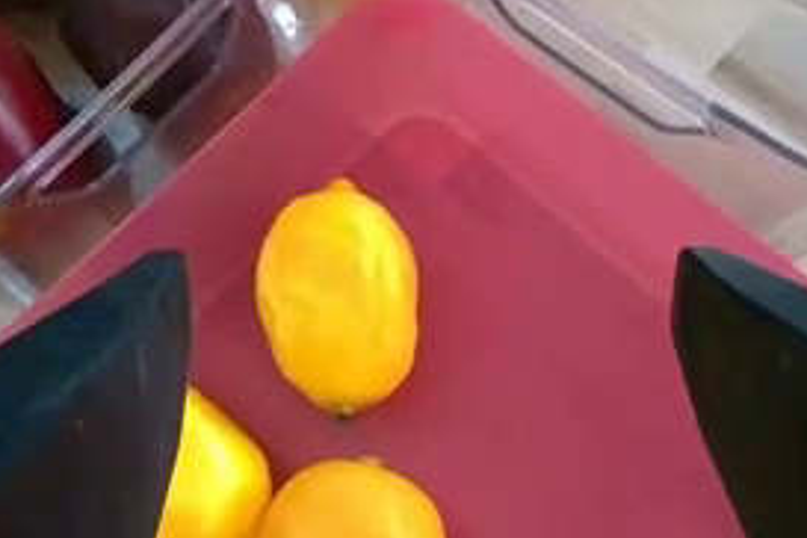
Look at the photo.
> In the real world, how wide is the yellow fruit near (338, 258), in centimeters? Just the number.
4.6
> What is the distance between the camera and the yellow fruit near (338, 258), in centimeters? Just the number.
27.7
> Report the longest visible dimension of the yellow fruit near (338, 258). Measure in centimeters. Just the number.
6.8
